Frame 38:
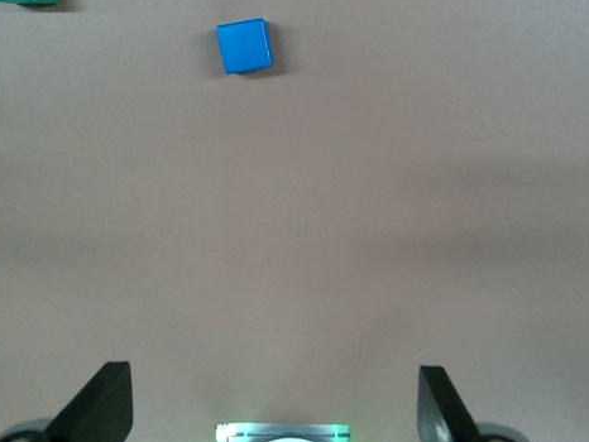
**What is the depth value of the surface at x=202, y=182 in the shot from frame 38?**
60.2 cm

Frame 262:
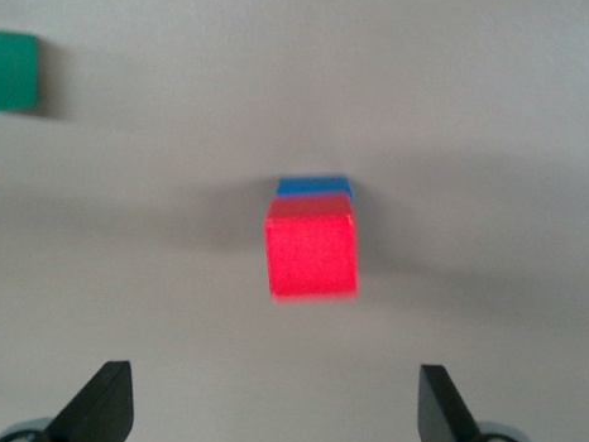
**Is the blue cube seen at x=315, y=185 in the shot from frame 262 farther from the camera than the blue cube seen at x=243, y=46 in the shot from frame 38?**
No

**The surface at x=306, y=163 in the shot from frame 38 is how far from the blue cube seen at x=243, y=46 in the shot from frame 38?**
15.8 cm

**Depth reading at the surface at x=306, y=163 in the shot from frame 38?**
59.1 cm

